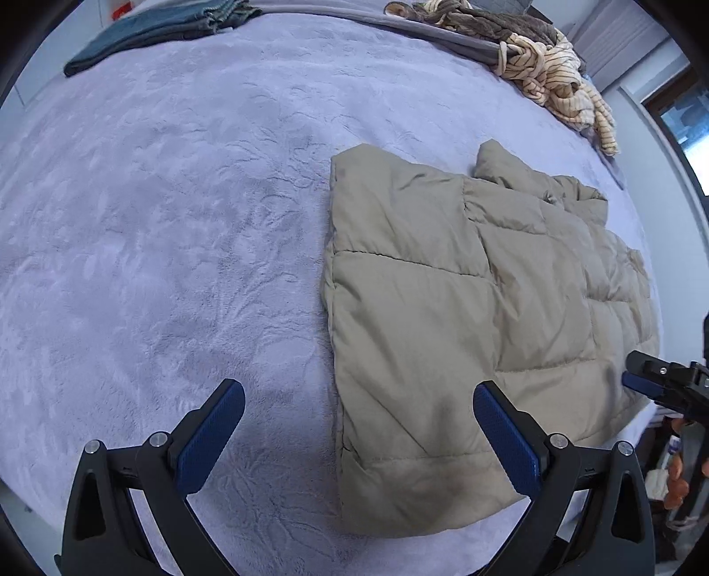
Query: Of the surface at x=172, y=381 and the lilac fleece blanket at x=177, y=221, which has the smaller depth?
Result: surface at x=172, y=381
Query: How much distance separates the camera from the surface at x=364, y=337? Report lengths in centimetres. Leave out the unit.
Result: 14.8
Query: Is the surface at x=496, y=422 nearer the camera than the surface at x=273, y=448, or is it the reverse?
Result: surface at x=496, y=422
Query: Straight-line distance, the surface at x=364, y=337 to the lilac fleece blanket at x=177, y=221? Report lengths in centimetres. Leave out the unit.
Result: 18.8
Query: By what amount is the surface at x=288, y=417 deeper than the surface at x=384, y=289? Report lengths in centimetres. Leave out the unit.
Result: 2.3
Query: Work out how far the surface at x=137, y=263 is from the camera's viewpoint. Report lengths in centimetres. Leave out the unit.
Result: 17.4
